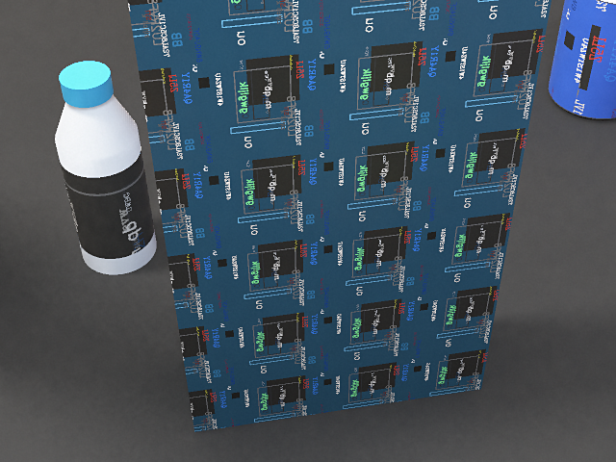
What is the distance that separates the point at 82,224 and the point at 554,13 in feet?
1.63

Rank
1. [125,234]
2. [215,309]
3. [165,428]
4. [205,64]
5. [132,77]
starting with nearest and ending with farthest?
[205,64], [215,309], [165,428], [125,234], [132,77]

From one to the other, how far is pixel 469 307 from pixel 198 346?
14.7 centimetres

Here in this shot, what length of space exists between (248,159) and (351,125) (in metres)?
0.05

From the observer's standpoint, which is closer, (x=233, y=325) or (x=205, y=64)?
(x=205, y=64)

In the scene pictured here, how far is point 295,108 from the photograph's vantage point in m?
0.41

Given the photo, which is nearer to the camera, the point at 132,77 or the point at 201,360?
the point at 201,360

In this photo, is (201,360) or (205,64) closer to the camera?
(205,64)

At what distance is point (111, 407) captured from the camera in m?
0.57

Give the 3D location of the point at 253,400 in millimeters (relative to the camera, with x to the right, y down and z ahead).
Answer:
(-31, 96, 544)

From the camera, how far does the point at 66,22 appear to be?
887 millimetres

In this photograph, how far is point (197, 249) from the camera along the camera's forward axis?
1.503 feet

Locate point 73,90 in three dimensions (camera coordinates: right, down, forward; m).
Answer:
(-0.136, -0.081, 0.561)

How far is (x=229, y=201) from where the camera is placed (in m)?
0.44

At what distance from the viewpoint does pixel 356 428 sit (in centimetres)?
55.6

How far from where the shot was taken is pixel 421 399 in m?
0.57

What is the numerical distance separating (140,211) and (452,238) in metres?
0.23

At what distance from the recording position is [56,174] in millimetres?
727

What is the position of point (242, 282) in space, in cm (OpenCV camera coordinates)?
(-3.3, 2.6, 47.8)

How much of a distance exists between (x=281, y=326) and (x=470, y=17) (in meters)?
0.19

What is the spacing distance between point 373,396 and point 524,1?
257 millimetres

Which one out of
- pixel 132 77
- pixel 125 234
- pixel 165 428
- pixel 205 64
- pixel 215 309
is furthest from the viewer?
pixel 132 77

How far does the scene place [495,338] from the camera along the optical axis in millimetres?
605
